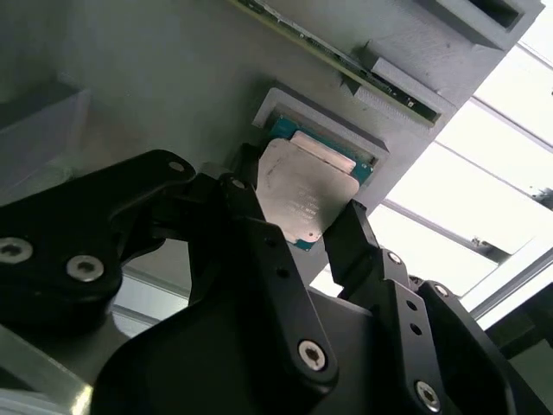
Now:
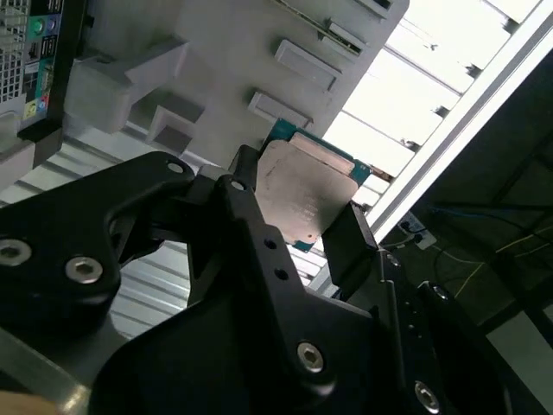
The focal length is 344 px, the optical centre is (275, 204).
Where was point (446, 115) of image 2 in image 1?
out of view
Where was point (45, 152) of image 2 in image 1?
out of view
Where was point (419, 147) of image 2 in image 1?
[506, 254]
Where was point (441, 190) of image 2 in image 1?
hidden
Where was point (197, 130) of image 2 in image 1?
hidden
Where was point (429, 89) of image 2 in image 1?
[539, 168]
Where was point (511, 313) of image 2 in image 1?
[532, 341]
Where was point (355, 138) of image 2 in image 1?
[399, 243]
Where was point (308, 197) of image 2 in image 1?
moved
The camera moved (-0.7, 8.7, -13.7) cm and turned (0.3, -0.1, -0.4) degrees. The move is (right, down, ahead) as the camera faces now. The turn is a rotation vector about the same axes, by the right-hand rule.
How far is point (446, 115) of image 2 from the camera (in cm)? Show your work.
In image 1: out of view, so can't triangulate
Estimated depth ≈ 31.5 cm
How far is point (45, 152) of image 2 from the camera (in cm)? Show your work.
In image 1: out of view, so can't triangulate
Estimated depth ≈ 31.0 cm
